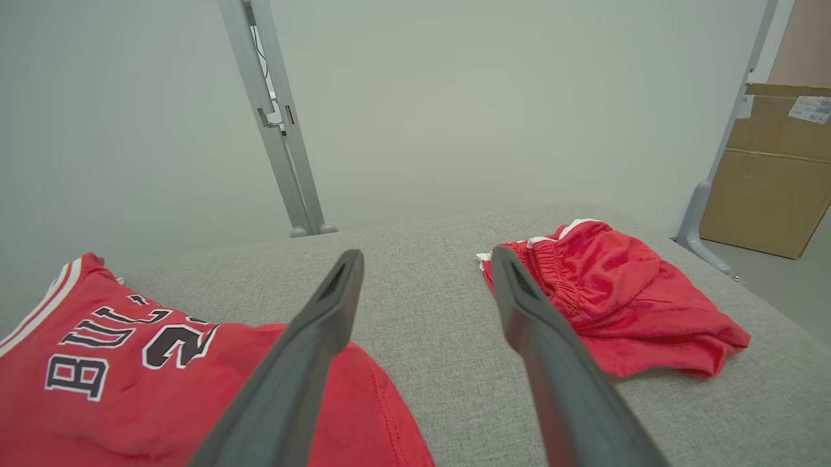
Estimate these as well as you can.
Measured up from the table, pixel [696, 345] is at 19 millimeters.
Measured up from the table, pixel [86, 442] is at 0 millimeters.
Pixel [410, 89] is 142 millimeters above the table.
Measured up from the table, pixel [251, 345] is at 54 millimeters.
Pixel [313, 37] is 236 millimeters above the table.
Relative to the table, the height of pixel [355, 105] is 117 millimeters.
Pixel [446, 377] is 0 millimeters above the table.
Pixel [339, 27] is 250 millimeters above the table.
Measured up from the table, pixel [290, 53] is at 212 millimeters.
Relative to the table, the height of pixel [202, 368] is 35 millimeters.
